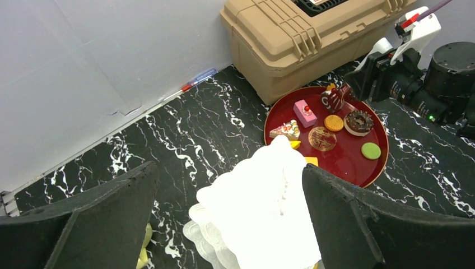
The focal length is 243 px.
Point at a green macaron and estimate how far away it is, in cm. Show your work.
Pixel: (370, 150)
Endpoints: (361, 146), (379, 155)
Size in pixels = sqrt((379 - 361)^2 + (155 - 146)^2) = 20 px
Physical size: about 4.7 cm
Distance = focal length * physical size / size in pixels = 243 * 4.7 / 20 = 57.1 cm
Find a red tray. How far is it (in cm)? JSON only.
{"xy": [347, 168], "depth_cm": 58.2}
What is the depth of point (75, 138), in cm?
63.0
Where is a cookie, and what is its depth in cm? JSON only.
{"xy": [334, 122], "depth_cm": 62.8}
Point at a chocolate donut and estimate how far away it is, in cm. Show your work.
Pixel: (358, 121)
Endpoints: (349, 113), (368, 133)
Size in pixels = sqrt((368 - 349)^2 + (133 - 113)^2) = 28 px
Physical size: about 6.7 cm
Distance = focal length * physical size / size in pixels = 243 * 6.7 / 28 = 58.1 cm
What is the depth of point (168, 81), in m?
0.692
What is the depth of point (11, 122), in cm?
50.6
